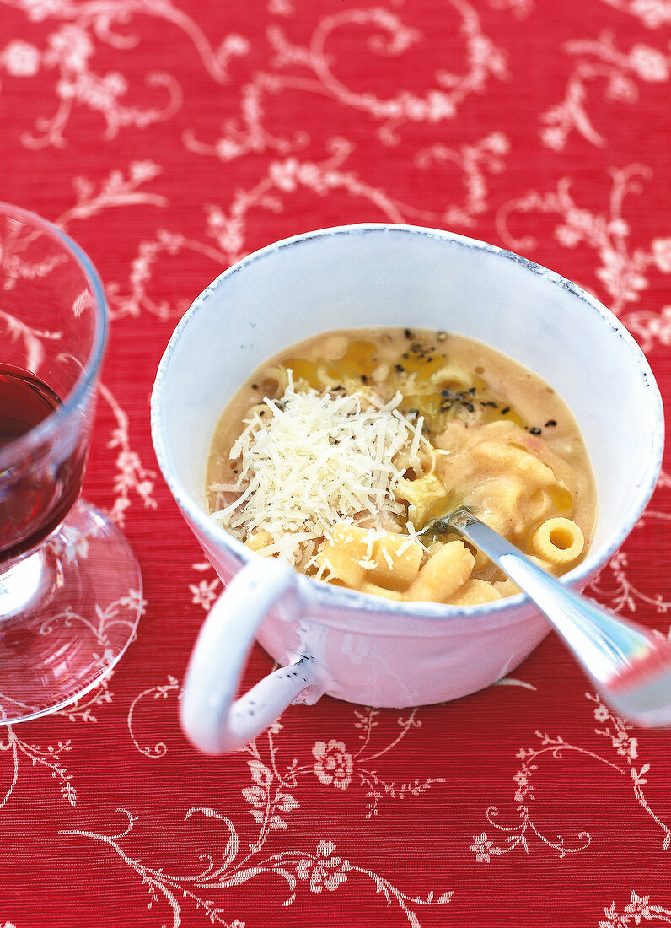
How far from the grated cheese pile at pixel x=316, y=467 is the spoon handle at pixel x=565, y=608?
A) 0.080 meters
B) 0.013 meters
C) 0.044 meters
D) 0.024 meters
A
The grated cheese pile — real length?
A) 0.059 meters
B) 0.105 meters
A
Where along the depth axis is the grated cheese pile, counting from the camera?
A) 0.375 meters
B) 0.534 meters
A
